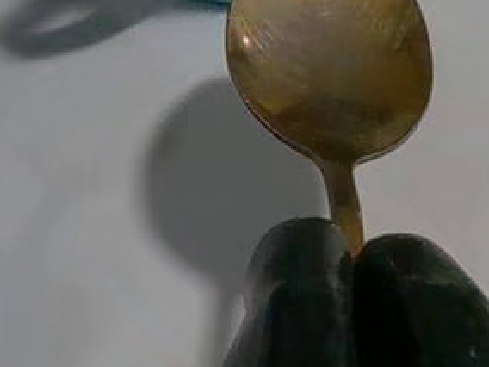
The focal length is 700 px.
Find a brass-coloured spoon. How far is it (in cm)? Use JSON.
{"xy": [331, 42], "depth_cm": 13.1}
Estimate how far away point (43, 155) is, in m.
0.154
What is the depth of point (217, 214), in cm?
14.7
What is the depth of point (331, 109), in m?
0.130
